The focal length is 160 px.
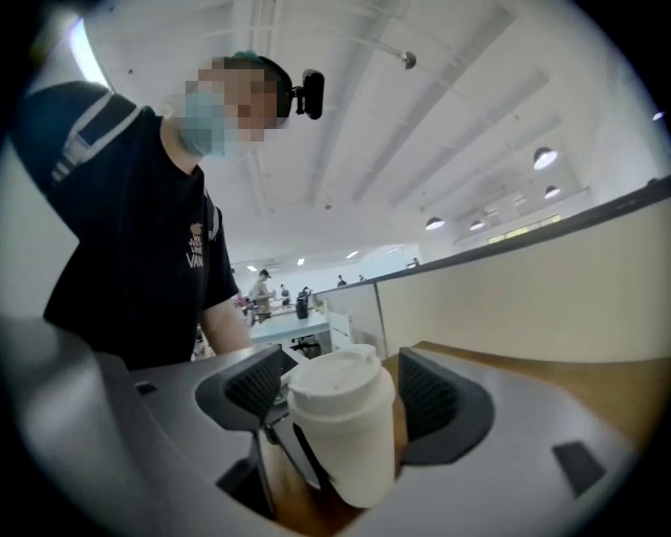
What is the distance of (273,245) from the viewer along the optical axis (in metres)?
4.01

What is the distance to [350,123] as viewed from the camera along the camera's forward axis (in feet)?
6.99

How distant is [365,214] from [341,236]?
41.27 inches

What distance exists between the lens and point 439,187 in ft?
12.46

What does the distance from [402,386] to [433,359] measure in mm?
28

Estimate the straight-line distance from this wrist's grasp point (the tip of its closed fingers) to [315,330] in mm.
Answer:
1168

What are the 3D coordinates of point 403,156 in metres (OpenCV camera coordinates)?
(1.434, -2.516, 2.938)

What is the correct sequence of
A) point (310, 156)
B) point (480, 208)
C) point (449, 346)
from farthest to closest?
point (480, 208), point (310, 156), point (449, 346)

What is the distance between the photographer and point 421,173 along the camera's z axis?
3459 millimetres

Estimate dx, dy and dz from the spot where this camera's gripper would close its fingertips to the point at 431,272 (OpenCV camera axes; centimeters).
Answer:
(31.1, -4.4, 36.8)

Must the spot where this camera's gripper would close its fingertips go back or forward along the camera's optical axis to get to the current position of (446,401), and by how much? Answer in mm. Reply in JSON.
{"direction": "back", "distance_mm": 63}

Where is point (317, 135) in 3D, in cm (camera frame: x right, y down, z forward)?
(-38.1, -236.3, 228.4)

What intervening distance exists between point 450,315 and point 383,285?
1.180ft

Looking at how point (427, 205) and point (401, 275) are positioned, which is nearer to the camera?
point (401, 275)

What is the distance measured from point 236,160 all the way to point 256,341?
3.03 metres

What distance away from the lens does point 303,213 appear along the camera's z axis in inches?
165.65

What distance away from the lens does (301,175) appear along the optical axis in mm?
3141

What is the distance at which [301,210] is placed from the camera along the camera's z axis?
4.19m

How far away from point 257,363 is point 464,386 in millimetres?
86

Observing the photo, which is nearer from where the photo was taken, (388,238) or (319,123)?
(319,123)

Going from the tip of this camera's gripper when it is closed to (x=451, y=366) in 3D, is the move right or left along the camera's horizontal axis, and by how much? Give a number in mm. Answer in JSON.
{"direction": "right", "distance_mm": 56}

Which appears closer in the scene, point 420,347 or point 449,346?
point 449,346

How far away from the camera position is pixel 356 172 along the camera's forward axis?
339.5 cm

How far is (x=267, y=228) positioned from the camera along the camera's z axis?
12.967 ft

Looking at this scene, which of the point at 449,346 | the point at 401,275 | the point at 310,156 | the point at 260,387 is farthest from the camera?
the point at 310,156

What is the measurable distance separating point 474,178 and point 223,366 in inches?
222.35

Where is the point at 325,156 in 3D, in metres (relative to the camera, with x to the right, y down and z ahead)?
(-0.260, -2.221, 2.715)
